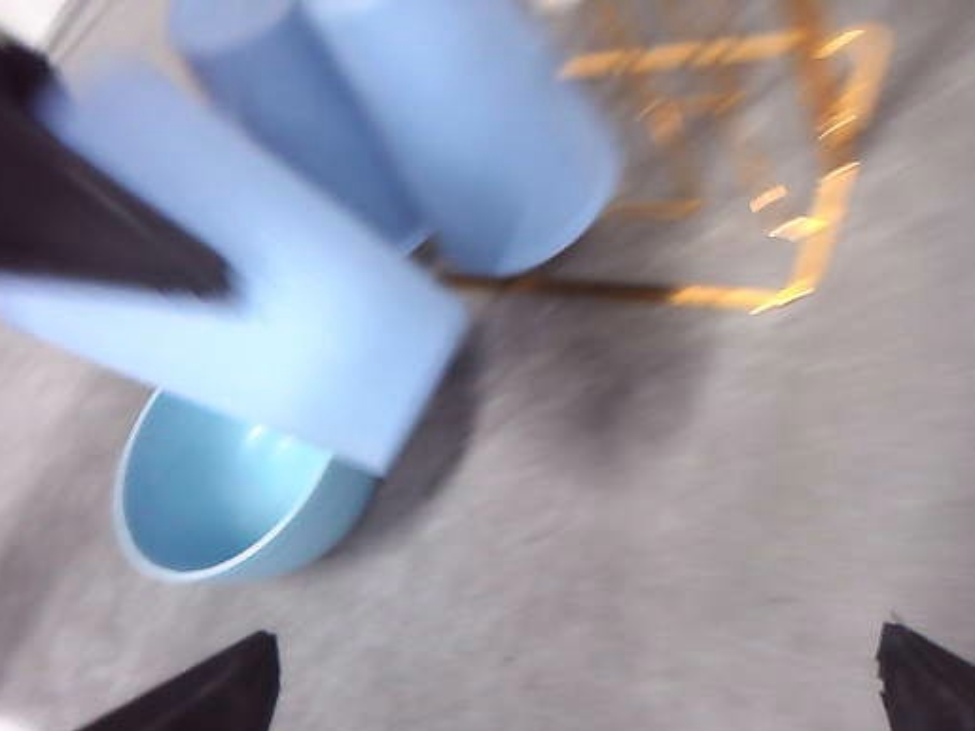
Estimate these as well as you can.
For the longest reach from an image edge to the held cup, should the arm enter from the right or left edge? Answer: right
If I poke the held cup on its left side, will it slide toward the centre of the photo? Answer: yes
